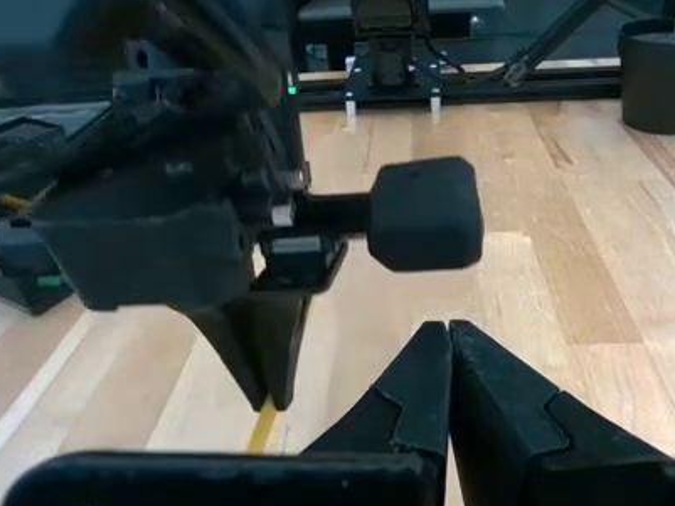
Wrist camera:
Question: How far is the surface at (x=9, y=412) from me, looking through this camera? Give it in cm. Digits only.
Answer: 33.1

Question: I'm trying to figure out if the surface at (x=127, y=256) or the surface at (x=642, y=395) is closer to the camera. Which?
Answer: surface at (x=127, y=256)

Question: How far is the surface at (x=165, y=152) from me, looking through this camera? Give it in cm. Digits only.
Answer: 16.6

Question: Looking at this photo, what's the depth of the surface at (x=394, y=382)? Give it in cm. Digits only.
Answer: 7.6

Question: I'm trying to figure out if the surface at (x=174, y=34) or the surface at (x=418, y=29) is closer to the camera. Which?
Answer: surface at (x=174, y=34)

